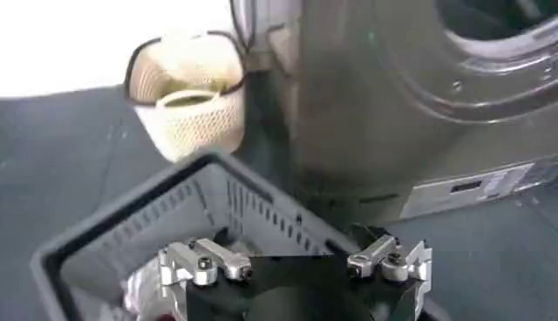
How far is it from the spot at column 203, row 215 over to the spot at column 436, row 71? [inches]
18.2 in.
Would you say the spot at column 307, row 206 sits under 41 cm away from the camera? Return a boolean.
False
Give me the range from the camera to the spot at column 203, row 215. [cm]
55.3 cm.
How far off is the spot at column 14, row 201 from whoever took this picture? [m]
0.757 m.
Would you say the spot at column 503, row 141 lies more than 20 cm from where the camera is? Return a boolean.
True
